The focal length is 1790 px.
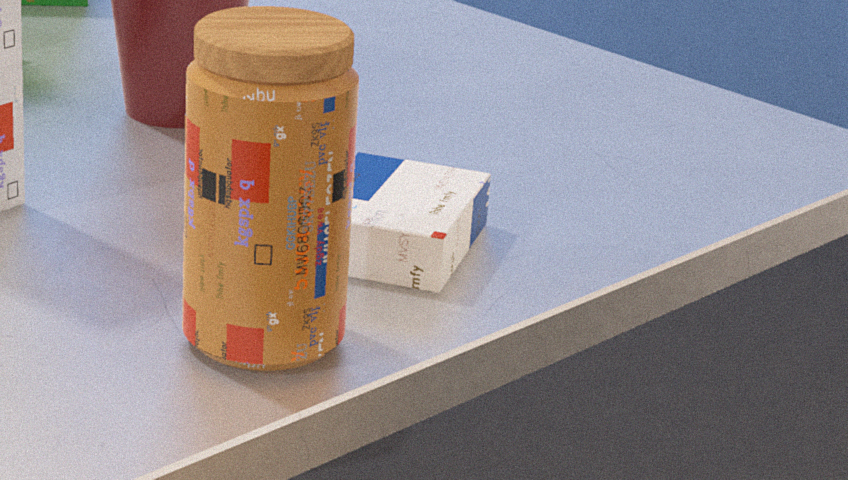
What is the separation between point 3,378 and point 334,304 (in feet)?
0.462

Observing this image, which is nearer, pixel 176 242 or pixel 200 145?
pixel 200 145

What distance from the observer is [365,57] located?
1.177 meters

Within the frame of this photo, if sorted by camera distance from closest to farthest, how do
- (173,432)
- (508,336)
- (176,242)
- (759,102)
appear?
1. (173,432)
2. (508,336)
3. (176,242)
4. (759,102)

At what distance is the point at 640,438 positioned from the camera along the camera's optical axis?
8.641 ft

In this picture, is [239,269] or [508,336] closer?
[239,269]

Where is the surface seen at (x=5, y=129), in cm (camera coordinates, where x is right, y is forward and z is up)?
(-20.7, 88.4, 5.5)

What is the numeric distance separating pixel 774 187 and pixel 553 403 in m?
1.732

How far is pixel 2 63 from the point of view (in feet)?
2.855

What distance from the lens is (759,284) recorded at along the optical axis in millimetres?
3181

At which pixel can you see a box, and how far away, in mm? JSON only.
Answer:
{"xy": [413, 220], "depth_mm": 850}

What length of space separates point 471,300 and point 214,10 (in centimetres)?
26.2

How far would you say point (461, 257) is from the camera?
0.880 meters

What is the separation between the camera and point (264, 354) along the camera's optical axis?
0.752m

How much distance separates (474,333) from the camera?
0.808 m

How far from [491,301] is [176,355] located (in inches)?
6.19

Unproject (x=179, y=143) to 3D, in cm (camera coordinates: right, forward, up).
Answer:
(-13.8, 100.6, 5.4)

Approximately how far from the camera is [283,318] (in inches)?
29.39
